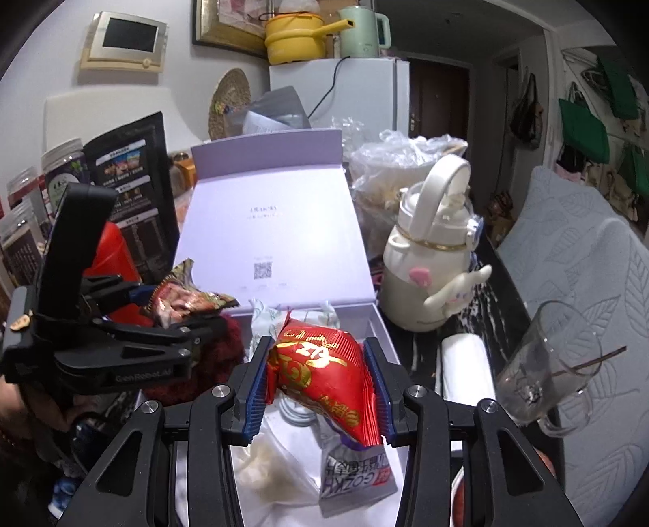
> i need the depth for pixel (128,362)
~9.3 cm
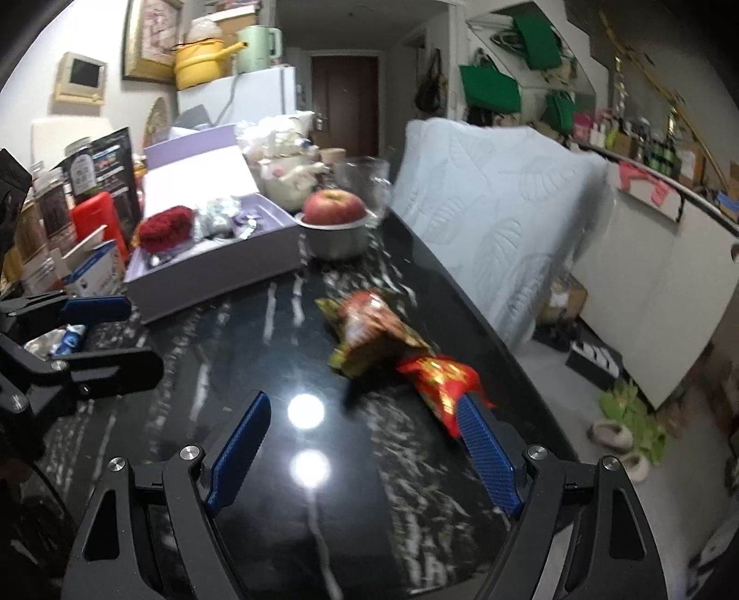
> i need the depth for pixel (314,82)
~277.7 cm
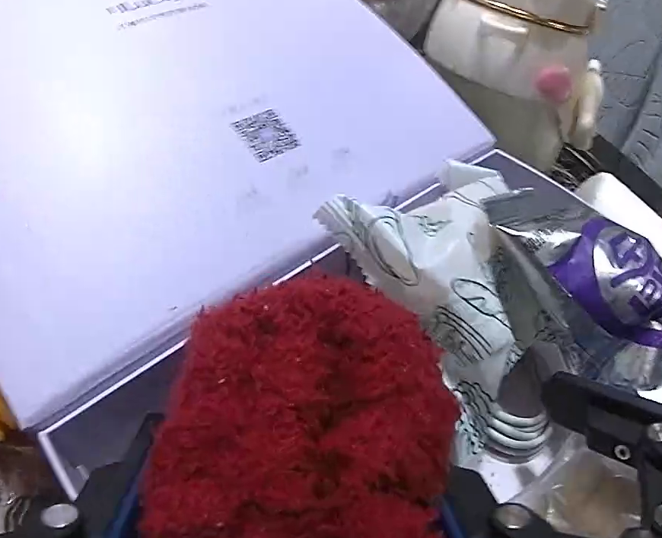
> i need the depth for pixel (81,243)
~11.7 cm
